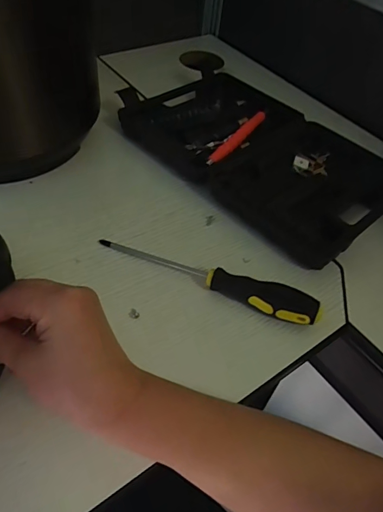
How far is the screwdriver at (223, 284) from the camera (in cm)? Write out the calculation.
Edge pixels: (98, 240), (318, 315)
Actual size across the line of sight ≈ 22.3 cm
Size in pixels = √((318 − 98)² + (315 − 240)²) = 232 px
Focal length ≈ 400 px
Depth = focal length × actual size ÷ size in pixels = 400 × 22.3 ÷ 232 = 38.4 cm
